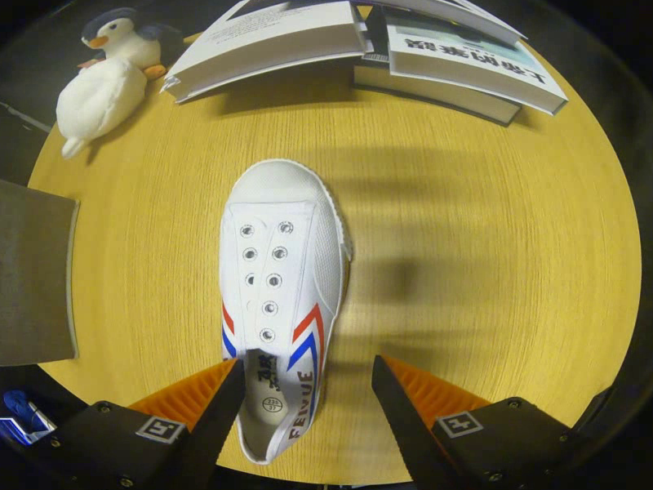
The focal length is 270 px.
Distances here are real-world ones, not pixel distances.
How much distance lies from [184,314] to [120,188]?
0.200 m

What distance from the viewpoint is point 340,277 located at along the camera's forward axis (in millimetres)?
168

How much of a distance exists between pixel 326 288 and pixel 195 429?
11.2cm

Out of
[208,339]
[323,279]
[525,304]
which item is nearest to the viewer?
[323,279]

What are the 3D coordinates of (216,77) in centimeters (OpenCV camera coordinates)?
(-8.8, -16.5, 16.8)

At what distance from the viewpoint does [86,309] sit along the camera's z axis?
0.793ft

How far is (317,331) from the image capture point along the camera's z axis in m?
0.149

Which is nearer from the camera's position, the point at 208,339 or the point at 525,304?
the point at 525,304

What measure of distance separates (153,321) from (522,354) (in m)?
0.357

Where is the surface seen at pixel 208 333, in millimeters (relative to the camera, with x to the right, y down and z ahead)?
(-105, 91, 212)

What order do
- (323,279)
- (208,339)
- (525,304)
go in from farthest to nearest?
(208,339), (525,304), (323,279)

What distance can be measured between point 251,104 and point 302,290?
0.728ft

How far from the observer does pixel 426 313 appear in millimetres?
188

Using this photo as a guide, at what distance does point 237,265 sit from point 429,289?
0.457 feet

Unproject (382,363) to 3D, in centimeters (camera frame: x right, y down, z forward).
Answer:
(3.3, 7.8, 13.8)

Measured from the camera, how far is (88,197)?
0.262 m

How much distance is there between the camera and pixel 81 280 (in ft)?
0.814

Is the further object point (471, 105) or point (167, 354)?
point (167, 354)

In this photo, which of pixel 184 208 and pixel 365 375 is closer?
pixel 365 375

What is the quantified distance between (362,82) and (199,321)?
29.8cm

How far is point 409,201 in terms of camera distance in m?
0.199

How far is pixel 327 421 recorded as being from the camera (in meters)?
0.187

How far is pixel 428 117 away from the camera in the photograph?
20.4cm
